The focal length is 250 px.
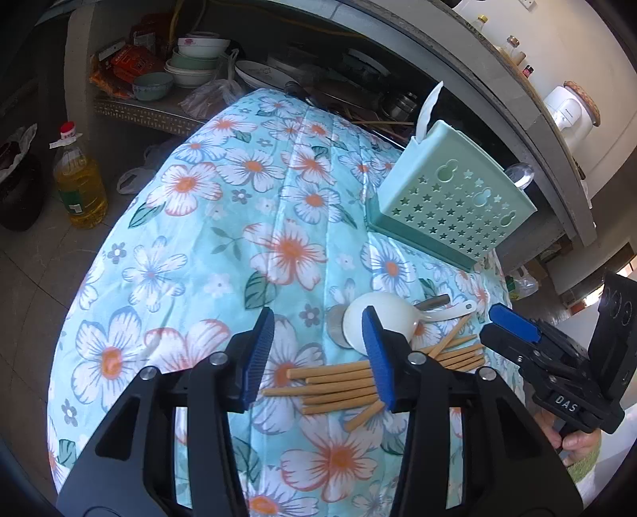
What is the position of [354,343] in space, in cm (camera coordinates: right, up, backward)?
(2.6, -6.8, -17.6)

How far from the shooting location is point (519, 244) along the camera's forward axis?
579mm

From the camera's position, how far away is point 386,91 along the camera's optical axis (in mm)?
689

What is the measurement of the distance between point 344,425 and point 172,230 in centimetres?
18.1

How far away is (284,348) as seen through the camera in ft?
0.486

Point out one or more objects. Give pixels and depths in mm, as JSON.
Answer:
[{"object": "floral-clothed counter", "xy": [238, 206], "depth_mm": 192}]

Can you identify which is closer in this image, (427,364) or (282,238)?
(427,364)

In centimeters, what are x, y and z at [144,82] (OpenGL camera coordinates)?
(-42.4, 41.2, -36.4)

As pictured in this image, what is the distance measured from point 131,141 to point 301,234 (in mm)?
868

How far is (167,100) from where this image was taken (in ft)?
1.374

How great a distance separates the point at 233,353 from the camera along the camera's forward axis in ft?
0.256

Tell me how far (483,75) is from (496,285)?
0.351m

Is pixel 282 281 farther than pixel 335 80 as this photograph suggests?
No

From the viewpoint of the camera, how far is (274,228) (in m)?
0.198

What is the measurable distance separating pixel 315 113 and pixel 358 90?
1.112ft

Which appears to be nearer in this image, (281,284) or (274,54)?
(281,284)

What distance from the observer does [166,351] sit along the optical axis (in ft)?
0.373

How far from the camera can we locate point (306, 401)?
0.131 meters
